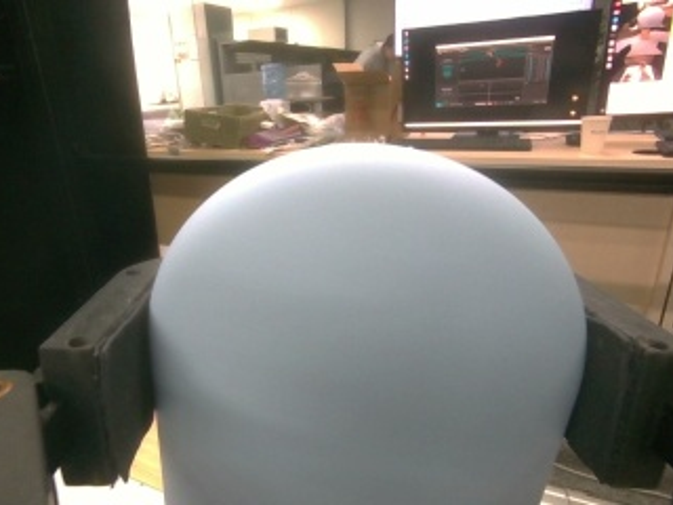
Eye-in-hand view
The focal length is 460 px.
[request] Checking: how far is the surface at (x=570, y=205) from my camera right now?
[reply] 1456 mm.
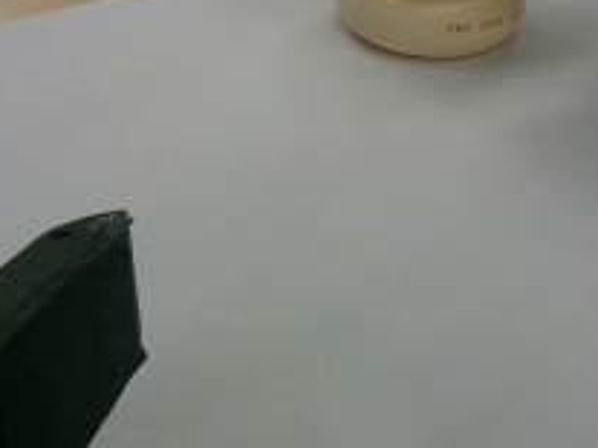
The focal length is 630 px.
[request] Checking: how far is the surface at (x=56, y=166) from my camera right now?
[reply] 256 mm.
